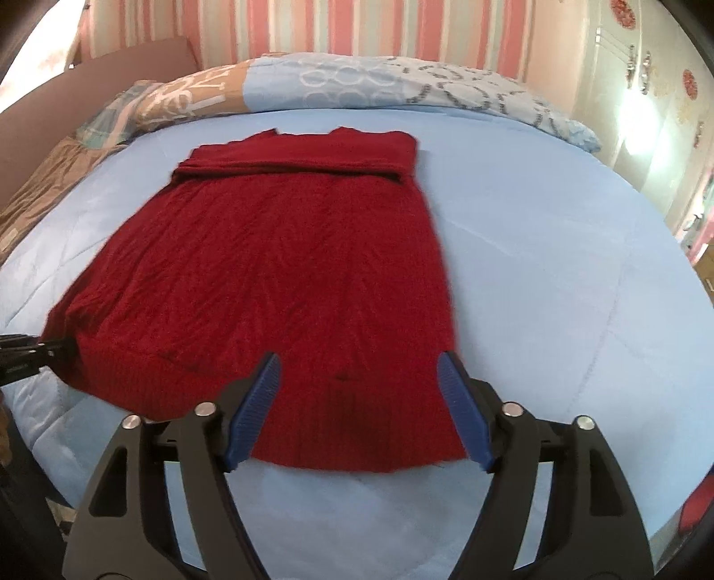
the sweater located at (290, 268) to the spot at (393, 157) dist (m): 0.25
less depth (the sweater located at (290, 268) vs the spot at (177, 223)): sweater located at (290, 268)
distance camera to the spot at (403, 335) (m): 0.18
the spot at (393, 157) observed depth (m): 0.37
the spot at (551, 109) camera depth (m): 0.67
